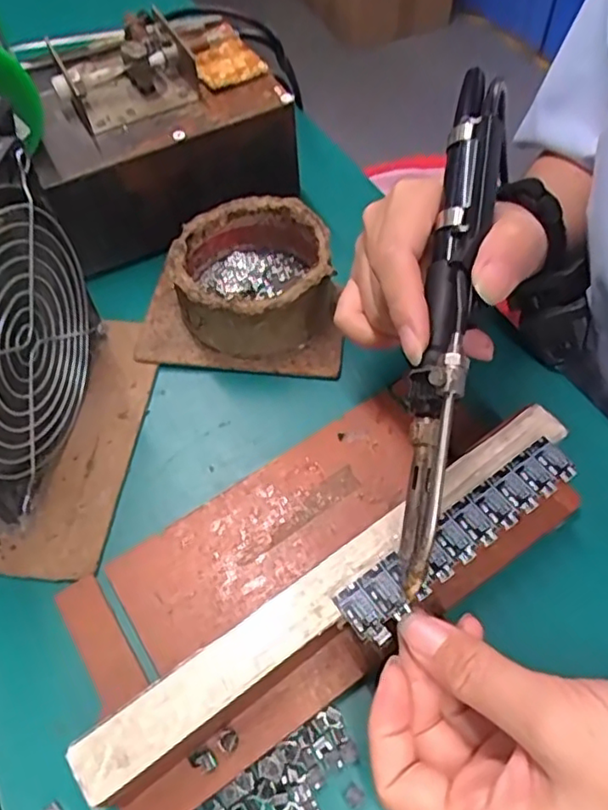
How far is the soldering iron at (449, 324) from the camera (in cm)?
23.2
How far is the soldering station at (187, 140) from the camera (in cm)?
37.3
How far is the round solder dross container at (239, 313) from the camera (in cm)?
34.1
